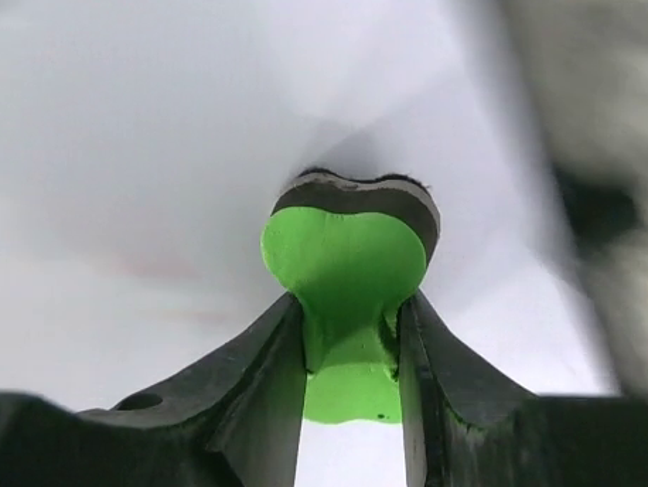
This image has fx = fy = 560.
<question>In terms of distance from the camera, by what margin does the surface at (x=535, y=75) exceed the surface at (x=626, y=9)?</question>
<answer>2.9 cm</answer>
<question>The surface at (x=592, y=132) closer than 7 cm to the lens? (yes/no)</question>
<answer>No</answer>
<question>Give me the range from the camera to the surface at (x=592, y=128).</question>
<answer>15.0 cm</answer>
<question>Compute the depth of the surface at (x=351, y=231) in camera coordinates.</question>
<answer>12.5 cm</answer>
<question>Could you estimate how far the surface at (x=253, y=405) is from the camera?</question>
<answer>7.5 cm</answer>
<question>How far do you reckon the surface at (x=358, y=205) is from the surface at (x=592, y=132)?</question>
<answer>7.6 cm</answer>
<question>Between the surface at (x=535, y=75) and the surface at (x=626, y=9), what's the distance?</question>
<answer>3.1 cm</answer>
